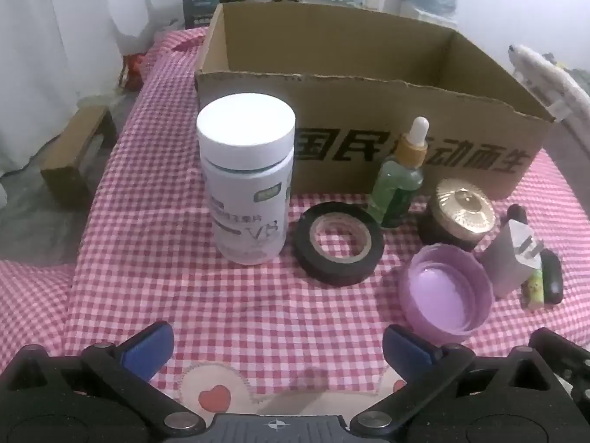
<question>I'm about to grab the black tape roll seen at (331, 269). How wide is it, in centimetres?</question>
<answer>I'd put it at 6 cm.</answer>
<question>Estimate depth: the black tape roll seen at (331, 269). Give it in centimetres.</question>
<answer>Depth: 21 cm.</answer>
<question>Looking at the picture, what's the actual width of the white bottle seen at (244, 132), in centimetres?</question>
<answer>Somewhere near 4 cm.</answer>
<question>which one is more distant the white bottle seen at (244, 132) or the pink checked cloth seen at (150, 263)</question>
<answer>The pink checked cloth is more distant.</answer>
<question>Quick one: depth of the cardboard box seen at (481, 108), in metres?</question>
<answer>About 0.18 m.</answer>
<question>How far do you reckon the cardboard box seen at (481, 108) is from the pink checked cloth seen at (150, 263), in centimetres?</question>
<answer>approx 26 cm</answer>
